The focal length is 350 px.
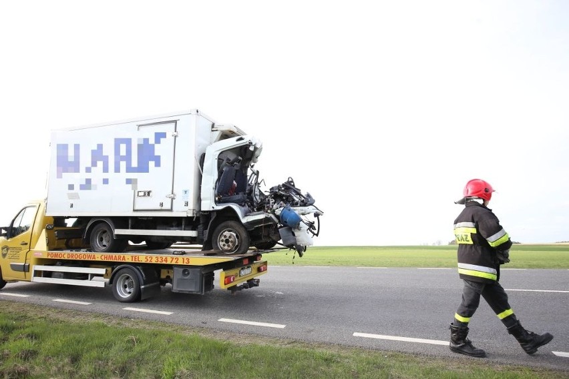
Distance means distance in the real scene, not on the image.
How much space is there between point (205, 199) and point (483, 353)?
5.10 meters

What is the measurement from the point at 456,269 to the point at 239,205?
7445 mm

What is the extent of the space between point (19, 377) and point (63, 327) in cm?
143

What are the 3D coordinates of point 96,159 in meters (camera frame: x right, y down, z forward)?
(-4.22, -0.68, 7.95)

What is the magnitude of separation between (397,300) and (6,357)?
5.95m

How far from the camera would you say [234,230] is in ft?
22.5

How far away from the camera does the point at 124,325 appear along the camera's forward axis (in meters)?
5.16

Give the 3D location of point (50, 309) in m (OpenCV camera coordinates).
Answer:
(-4.18, 2.15, 6.33)

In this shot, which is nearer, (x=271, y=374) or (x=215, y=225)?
(x=271, y=374)

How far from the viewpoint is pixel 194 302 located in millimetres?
7008

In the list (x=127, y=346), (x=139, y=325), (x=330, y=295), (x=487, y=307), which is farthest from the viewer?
(x=330, y=295)

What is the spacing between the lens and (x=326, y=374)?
332 centimetres

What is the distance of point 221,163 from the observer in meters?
7.22

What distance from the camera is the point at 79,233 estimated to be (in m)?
8.81

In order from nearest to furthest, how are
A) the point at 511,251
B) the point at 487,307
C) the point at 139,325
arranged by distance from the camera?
the point at 139,325, the point at 487,307, the point at 511,251

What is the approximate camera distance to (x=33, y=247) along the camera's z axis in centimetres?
824

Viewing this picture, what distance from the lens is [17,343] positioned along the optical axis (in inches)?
160

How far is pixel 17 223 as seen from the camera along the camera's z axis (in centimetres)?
863

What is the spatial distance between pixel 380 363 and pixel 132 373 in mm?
2456

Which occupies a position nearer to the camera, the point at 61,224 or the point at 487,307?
the point at 487,307

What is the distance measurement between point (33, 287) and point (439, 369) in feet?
31.9

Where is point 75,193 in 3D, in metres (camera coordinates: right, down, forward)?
(-4.81, 0.10, 8.16)
